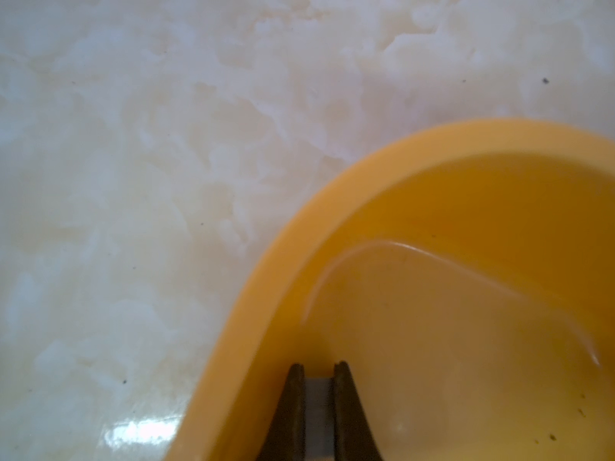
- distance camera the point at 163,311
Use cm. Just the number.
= 10.0
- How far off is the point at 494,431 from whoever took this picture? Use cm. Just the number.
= 10.0
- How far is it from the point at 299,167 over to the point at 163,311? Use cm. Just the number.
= 7.3
